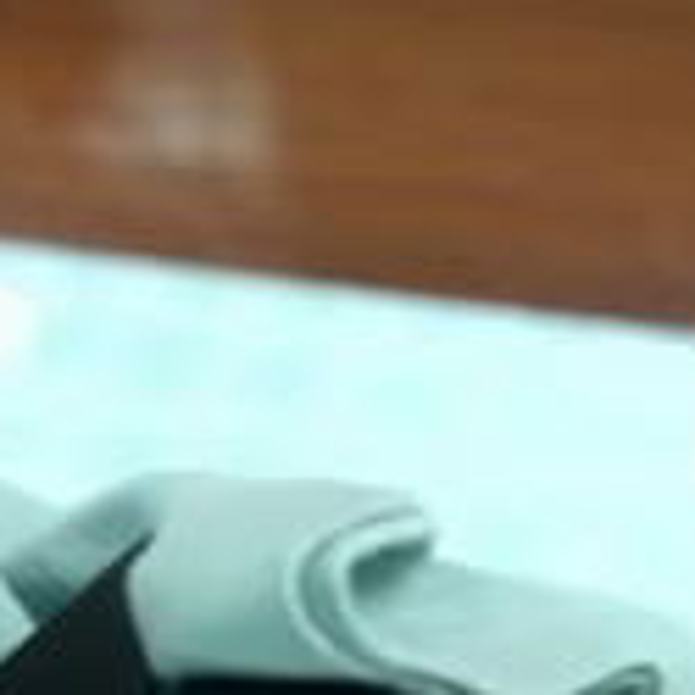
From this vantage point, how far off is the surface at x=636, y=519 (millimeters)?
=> 717 mm.
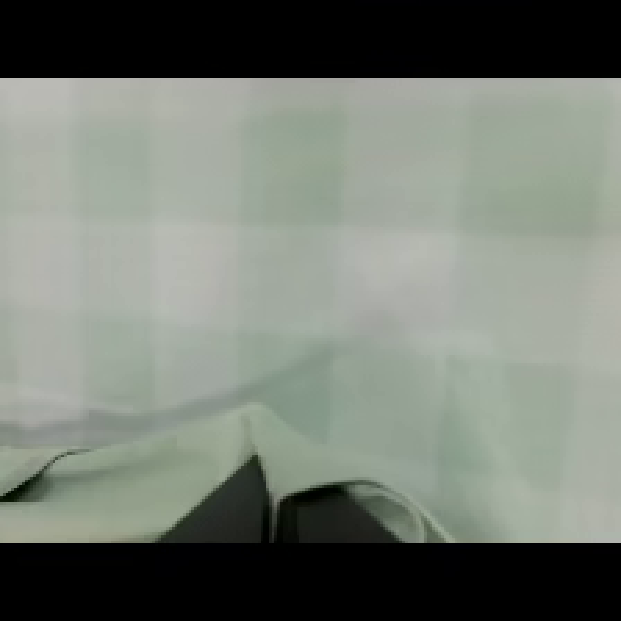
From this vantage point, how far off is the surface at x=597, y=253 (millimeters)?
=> 194 mm.
